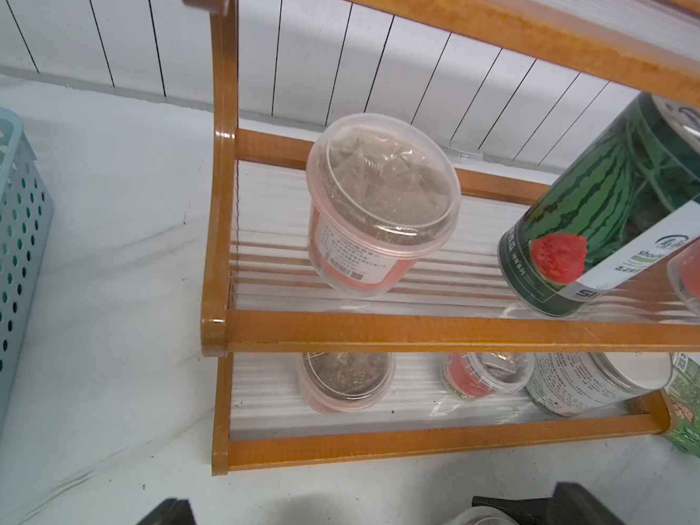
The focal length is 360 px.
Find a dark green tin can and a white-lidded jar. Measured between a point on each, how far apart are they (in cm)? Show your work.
Dark green tin can: at (677, 166), depth ≈ 16.0 cm
White-lidded jar: at (381, 175), depth ≈ 17.2 cm
Offset across the image ≈ 13.2 cm
Depth offset = 17.2 - 16.0 = 1.2 cm
Total distance = √(offset across the image² + depth offset²) = √(13.2² + 1.2²) = 13.3 cm
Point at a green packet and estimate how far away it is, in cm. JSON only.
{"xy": [691, 384], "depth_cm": 47.6}
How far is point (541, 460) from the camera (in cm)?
37.8
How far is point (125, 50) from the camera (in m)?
0.401
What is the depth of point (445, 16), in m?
0.098
